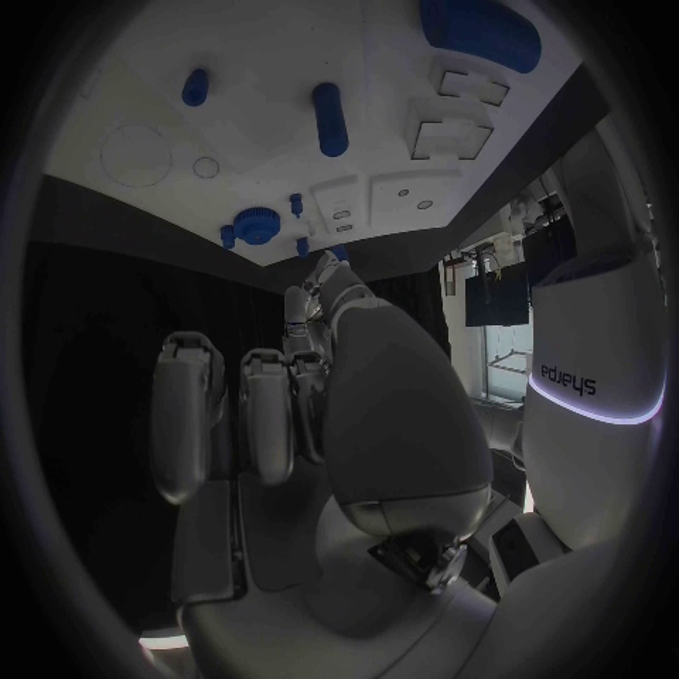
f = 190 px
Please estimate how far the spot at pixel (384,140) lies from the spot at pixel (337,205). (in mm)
roughly 92 millimetres
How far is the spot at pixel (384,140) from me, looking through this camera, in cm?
That's 12.9 centimetres.
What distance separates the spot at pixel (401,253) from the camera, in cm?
About 44.6 centimetres.
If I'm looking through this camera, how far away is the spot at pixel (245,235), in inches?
The spot at pixel (245,235) sits about 8.1 inches away.
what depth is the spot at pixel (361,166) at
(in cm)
About 15.9 centimetres from the camera.
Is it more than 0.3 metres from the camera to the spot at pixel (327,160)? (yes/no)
no
